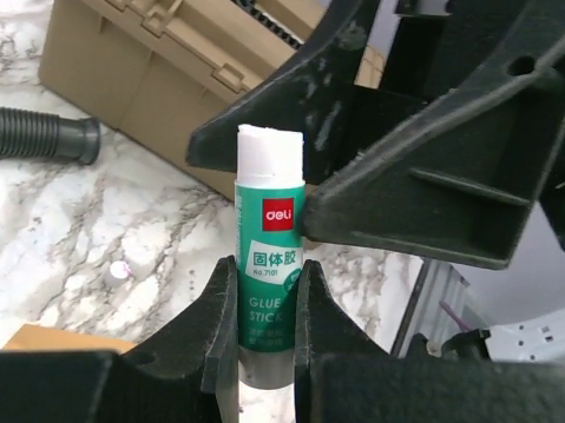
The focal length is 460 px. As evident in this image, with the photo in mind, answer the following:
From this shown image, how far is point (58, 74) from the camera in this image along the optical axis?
0.529 metres

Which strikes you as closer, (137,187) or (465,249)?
(465,249)

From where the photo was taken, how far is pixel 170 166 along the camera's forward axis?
601mm

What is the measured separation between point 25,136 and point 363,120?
1.288ft

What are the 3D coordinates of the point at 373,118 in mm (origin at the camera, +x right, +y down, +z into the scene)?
(39, -40, 196)

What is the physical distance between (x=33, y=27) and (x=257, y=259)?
0.618 metres

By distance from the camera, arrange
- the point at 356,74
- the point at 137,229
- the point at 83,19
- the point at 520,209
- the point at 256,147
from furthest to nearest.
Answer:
1. the point at 137,229
2. the point at 83,19
3. the point at 356,74
4. the point at 520,209
5. the point at 256,147

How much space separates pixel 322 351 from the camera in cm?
7.8

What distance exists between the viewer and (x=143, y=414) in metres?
0.048

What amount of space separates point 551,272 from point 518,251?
6.5cm

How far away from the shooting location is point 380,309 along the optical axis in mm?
688

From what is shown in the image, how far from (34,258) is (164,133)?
0.204 metres

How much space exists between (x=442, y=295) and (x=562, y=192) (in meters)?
0.600

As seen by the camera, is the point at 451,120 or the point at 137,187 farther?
the point at 137,187

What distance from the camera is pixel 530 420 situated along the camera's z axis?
3.0 cm

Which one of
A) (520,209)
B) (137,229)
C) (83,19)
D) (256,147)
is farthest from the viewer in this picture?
(137,229)

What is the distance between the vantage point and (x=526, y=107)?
5.79 inches

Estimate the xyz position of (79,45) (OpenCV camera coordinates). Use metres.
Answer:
(-0.214, -0.176, 0.492)

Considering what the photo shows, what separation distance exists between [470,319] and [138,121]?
638 mm

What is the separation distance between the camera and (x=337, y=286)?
660mm

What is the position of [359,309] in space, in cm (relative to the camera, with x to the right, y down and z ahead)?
(11.0, 14.1, 66.2)

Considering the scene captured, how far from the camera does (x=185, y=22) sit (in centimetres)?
44.9
